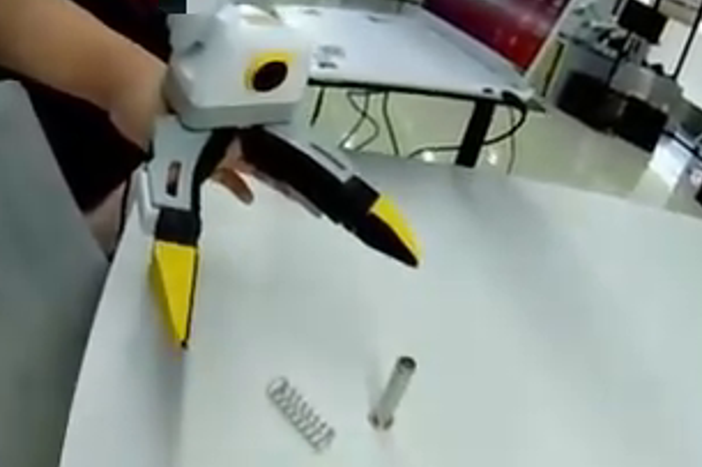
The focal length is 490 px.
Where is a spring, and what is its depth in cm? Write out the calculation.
Location: (286, 399)
Endpoints: (271, 381), (328, 445)
Apparent size = sqrt((328 - 271)^2 + (445 - 381)^2) = 86 px
Actual size ≈ 5.4 cm
Depth = focal length * actual size / apparent size = 490 * 5.4 / 86 = 30.8 cm
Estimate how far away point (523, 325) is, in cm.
41.9
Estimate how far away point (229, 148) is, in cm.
30.4
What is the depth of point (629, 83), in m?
4.230
